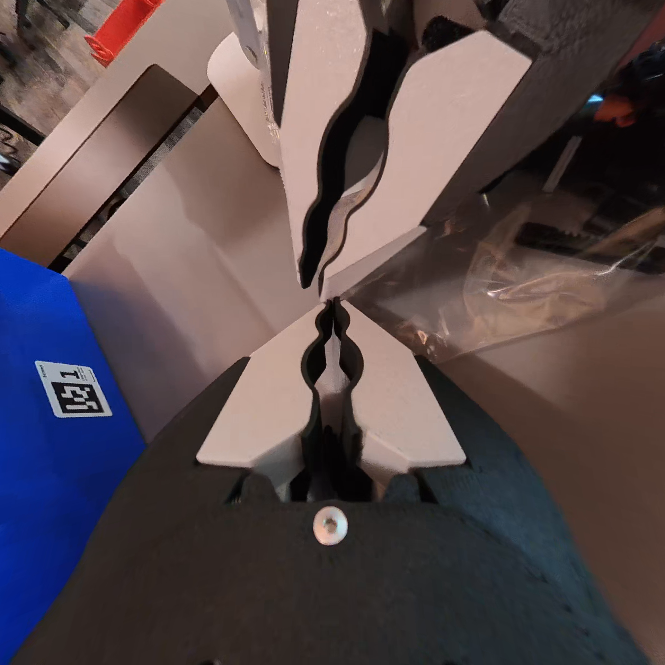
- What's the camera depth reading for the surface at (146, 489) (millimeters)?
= 58
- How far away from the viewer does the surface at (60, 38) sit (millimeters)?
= 2167
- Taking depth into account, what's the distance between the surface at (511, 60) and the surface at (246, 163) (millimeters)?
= 189
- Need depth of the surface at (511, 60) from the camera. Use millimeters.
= 60
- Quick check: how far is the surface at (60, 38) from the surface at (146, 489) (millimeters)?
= 3759
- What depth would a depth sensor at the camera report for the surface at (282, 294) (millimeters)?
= 172
